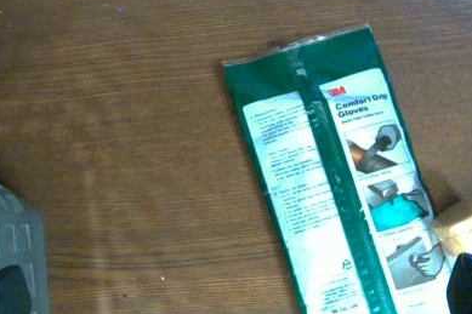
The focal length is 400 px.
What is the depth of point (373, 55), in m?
0.355
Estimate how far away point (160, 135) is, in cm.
36.5
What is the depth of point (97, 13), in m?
0.387
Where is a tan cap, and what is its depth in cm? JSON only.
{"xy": [468, 224], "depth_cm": 29.5}
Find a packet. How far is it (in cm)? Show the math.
Location: (327, 136)
Edge pixels: (278, 232), (423, 186)
Apparent span = sqrt((423 - 278)^2 + (232 - 186)^2) = 152 px
True span ≈ 12.8 cm
Depth = focal length * true span / apparent span = 400 * 12.8 / 152 = 33.7 cm
